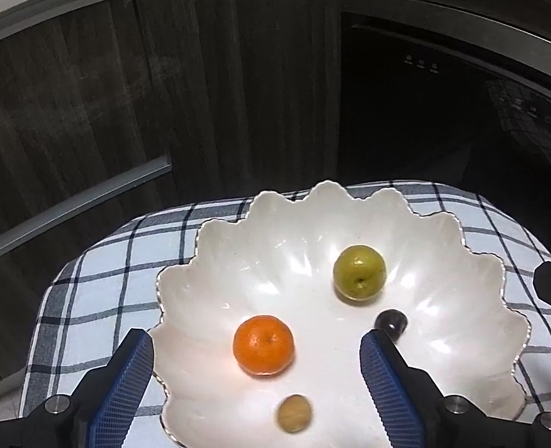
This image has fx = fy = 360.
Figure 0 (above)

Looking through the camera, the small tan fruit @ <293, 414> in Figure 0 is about 0.217 metres away.
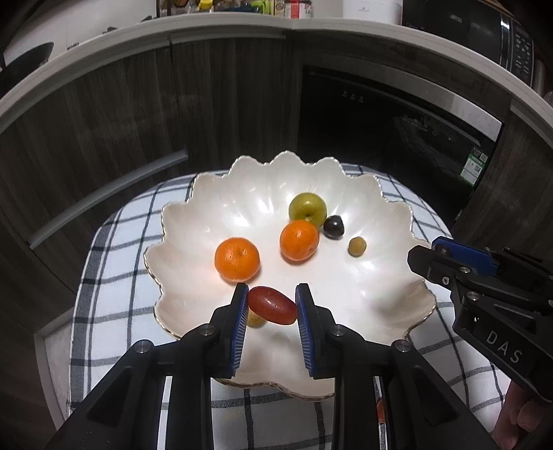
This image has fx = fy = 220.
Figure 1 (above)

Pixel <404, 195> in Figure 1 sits 0.344 metres from the camera.
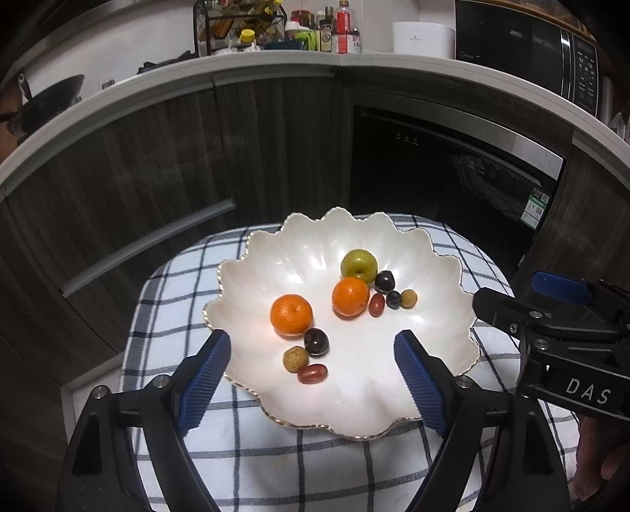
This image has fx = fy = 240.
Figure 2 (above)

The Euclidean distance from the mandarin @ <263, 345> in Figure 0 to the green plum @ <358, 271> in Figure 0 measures 0.100 metres.
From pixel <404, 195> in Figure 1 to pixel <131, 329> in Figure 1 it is 0.456 metres.
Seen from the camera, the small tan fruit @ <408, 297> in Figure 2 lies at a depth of 0.275 metres.
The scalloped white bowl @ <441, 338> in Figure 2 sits 0.233 metres from the camera.
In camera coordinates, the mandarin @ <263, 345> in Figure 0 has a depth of 0.243 metres.
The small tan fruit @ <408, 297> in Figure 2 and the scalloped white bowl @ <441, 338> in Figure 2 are 0.065 metres apart.
